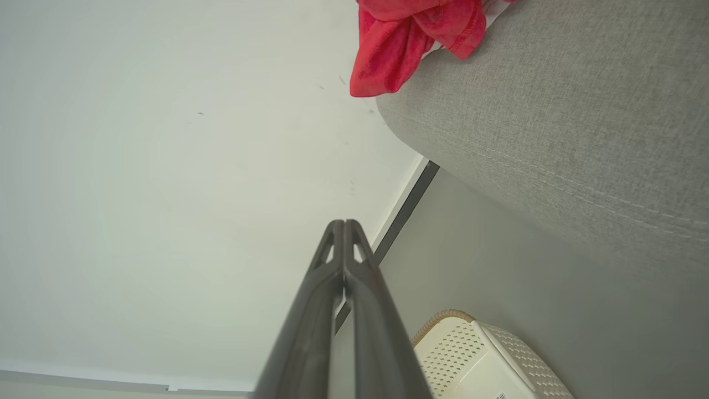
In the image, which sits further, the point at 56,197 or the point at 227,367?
the point at 227,367

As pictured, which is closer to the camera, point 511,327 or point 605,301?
point 605,301

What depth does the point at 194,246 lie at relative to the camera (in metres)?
0.706

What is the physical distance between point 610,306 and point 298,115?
0.632m

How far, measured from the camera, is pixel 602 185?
0.141 m

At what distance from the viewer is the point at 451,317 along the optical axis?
0.440 metres

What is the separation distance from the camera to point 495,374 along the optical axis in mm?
474

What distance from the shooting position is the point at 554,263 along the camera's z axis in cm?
44.2

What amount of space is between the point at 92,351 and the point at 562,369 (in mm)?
1232

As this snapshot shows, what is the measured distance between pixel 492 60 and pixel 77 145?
0.734 meters

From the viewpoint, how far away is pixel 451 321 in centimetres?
44.9

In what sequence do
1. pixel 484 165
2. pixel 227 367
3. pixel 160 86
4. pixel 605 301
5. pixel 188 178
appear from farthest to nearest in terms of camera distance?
pixel 227 367, pixel 188 178, pixel 160 86, pixel 605 301, pixel 484 165

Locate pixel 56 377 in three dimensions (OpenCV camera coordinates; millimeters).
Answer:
(-949, 506, 801)

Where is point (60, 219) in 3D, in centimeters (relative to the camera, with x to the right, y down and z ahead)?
(-66.5, 0.1, 58.7)

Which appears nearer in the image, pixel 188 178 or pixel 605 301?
pixel 605 301

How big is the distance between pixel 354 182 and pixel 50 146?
2.084 feet

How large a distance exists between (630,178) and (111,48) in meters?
0.714

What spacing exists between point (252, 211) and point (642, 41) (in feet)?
2.281

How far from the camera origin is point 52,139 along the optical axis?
1.659 ft

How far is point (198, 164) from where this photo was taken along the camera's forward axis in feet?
1.972

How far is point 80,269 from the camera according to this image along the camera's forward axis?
0.664 metres

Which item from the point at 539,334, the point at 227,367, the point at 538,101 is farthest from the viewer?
the point at 227,367

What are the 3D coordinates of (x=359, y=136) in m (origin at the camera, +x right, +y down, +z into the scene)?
(0.010, -0.196, 0.645)
